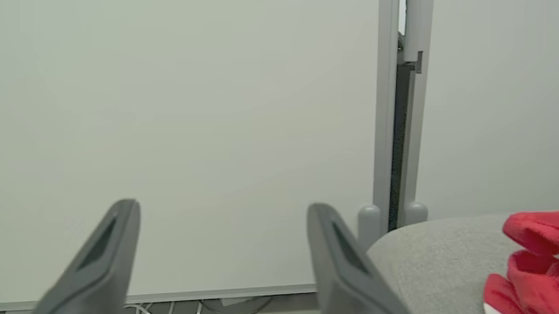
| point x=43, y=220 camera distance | 749 millimeters |
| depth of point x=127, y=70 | 676 millimeters |
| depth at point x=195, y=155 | 732 millimeters |
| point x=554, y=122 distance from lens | 761 millimeters |
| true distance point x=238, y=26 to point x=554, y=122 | 545 millimeters |
